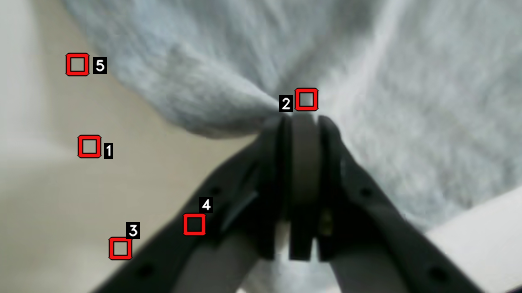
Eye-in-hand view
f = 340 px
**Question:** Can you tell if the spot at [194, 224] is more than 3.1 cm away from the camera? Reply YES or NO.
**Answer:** YES

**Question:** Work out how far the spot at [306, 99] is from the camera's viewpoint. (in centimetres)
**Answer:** 14.5 cm

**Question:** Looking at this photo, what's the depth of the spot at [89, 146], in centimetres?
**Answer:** 16.6 cm

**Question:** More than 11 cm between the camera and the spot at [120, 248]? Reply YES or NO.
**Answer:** YES

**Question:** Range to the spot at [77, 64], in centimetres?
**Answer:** 16.3 cm

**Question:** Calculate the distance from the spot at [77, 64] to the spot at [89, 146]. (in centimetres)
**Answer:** 3.7 cm

